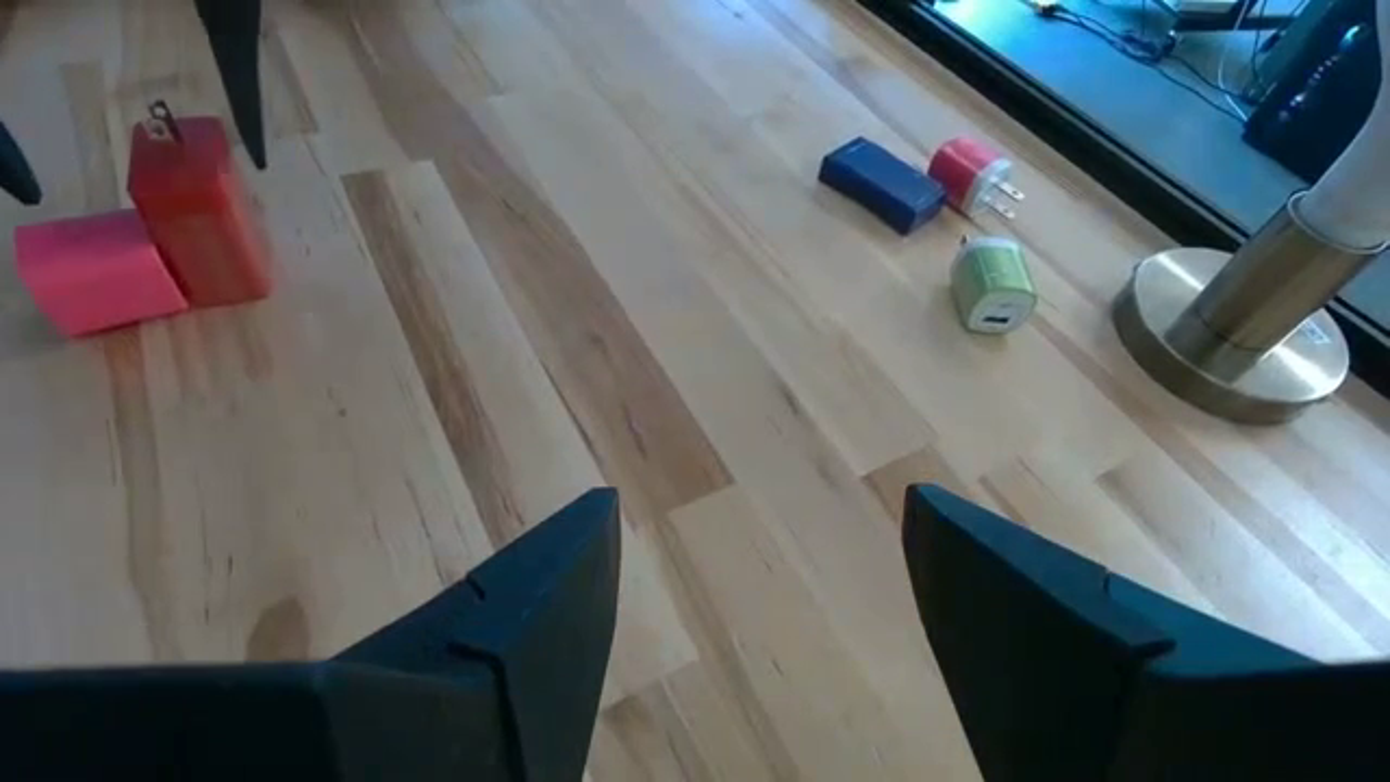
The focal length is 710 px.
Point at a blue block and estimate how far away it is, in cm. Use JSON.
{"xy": [885, 185], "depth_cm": 36.9}
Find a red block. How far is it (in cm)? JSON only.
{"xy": [94, 272], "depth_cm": 24.5}
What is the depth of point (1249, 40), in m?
2.89
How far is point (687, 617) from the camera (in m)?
0.23
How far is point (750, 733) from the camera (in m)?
0.21
